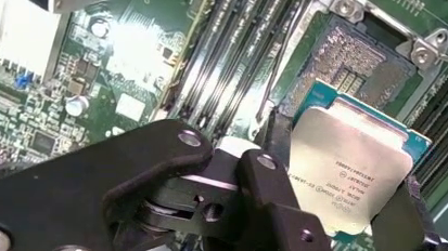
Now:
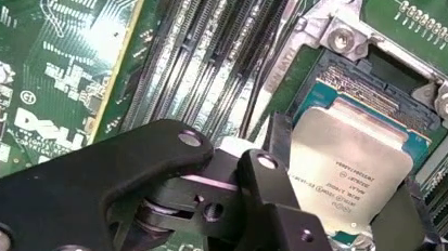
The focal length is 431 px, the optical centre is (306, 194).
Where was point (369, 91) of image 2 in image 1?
[364, 46]
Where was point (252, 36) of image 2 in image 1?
[282, 4]
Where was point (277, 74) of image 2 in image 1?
[298, 32]
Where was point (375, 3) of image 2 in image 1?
out of view
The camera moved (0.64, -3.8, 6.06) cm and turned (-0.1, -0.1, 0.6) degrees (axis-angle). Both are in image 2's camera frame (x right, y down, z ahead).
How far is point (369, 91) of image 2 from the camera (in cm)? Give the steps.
In image 1: (364, 46)
Lens distortion: small
Without the rotation = (364, 46) rotated by (0.1, 0.1, -0.6) degrees = (363, 45)
Parallax in y = 45 - 91 = -46 px
Pixels from centre = 45 - 194 = -149 px
Depth = (focal length × move down - pixels from centre × move ahead) / parallax = (431 × (-3.8) - (-149) × 6.06) / (-46) = (-1637.8 - (-902.94)) / (-46) = -734.86 / (-46) = 16.0 cm
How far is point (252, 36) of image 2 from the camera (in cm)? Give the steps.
In image 1: (282, 4)
Lens distortion: small
Without the rotation = (282, 4) rotated by (0.1, 0.1, -0.6) degrees = (281, 3)
Parallax in y = 3 - 36 = -33 px
Pixels from centre = 3 - 194 = -191 px
Depth = (focal length × move down - pixels from centre × move ahead) / parallax = (431 × (-3.8) - (-191) × 6.06) / (-33) = (-1637.8 - (-1157.46)) / (-33) = -480.34 / (-33) = 14.6 cm
